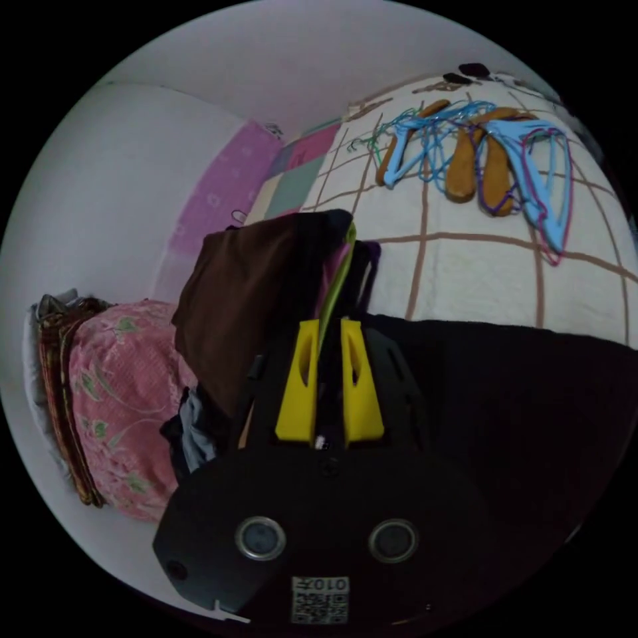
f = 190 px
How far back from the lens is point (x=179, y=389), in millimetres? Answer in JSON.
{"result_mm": 403}
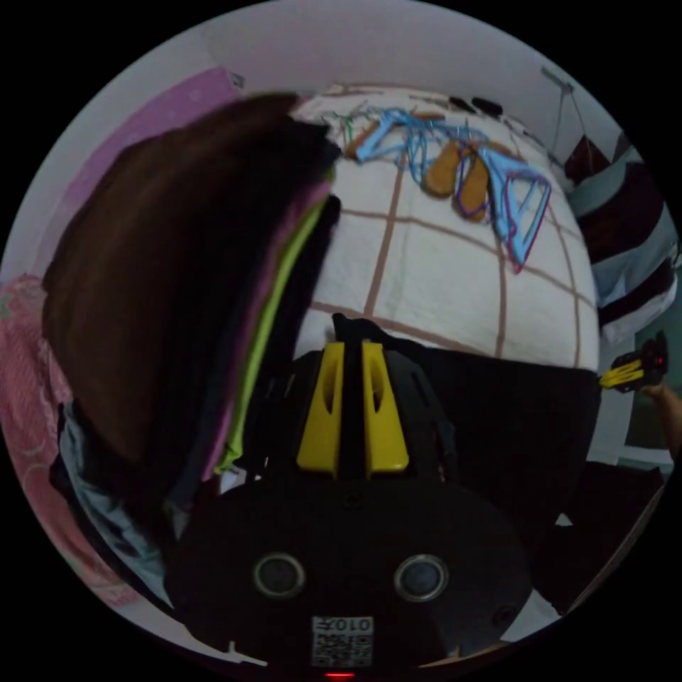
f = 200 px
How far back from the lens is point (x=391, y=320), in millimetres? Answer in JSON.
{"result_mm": 226}
